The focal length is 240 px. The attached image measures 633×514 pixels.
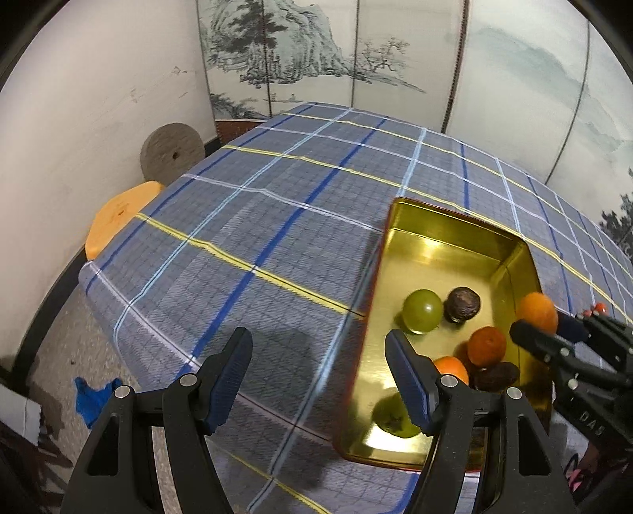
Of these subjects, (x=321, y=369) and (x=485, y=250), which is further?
(x=485, y=250)

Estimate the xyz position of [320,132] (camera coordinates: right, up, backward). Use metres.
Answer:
(0.007, 0.277, -0.446)

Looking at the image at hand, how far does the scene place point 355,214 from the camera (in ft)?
0.944

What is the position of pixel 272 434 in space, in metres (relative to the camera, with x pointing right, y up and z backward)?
(-0.033, -0.124, -0.147)

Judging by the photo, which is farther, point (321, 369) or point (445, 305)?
point (445, 305)

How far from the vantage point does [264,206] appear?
0.963 feet

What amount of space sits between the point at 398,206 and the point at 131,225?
365mm

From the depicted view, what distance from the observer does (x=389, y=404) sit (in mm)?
139

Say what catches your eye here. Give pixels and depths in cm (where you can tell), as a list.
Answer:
- blue checked tablecloth (277, 222): 27.8 cm
- painted folding screen (356, 51)
- grey stone disc (172, 150): 117.5 cm
- orange stool (119, 214): 54.3 cm

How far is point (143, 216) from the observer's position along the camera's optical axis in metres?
0.292

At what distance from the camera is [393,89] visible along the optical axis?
777 mm

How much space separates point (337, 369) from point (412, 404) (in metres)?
0.111

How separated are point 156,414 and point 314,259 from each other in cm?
20.3

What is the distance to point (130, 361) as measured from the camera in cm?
17.0

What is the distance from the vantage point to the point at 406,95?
2.474 ft

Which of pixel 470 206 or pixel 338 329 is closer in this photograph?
pixel 338 329

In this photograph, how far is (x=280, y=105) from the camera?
1140 millimetres

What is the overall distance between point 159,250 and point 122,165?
129.9cm
